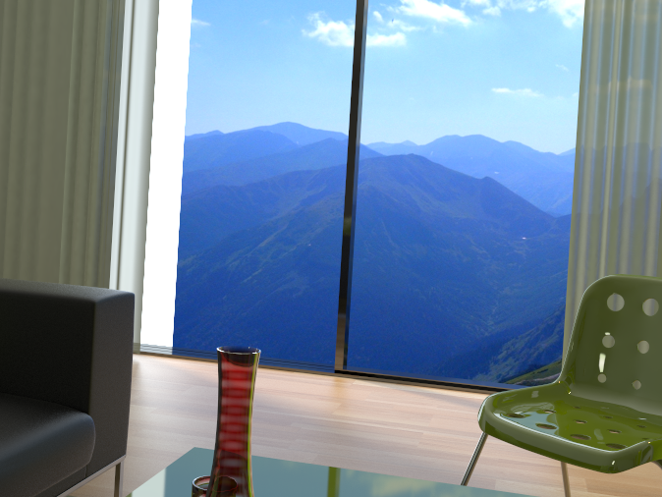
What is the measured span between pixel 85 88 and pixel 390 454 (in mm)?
2613

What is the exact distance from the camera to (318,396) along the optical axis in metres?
4.03

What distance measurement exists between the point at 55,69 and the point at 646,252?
10.3 feet

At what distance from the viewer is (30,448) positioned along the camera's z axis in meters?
1.94

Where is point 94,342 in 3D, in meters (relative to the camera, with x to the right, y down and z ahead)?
(-0.61, 0.24, 2.24)

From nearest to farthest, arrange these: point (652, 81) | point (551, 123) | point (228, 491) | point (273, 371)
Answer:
point (228, 491), point (652, 81), point (273, 371), point (551, 123)

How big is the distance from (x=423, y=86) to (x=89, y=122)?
254 inches

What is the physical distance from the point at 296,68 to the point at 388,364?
3.78 metres

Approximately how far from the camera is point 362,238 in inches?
419

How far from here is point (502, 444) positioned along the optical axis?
345cm

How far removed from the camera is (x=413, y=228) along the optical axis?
10.6 metres

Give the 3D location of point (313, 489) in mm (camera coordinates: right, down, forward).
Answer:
(-35, 471, 1733)

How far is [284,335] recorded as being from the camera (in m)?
10.7

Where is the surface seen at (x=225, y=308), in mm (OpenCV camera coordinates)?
(-1288, 734, 10608)

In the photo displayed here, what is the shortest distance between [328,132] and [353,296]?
2025mm

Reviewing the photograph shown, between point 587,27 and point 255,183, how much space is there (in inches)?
270

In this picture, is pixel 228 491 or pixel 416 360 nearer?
pixel 228 491

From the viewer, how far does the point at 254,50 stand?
10.5 m

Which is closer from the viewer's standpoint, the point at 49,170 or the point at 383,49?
the point at 49,170

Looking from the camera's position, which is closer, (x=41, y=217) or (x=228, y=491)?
(x=228, y=491)

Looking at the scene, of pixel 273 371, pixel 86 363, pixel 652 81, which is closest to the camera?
pixel 86 363

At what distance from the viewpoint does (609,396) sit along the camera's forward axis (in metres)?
2.36

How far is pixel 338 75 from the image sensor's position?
10.5 meters
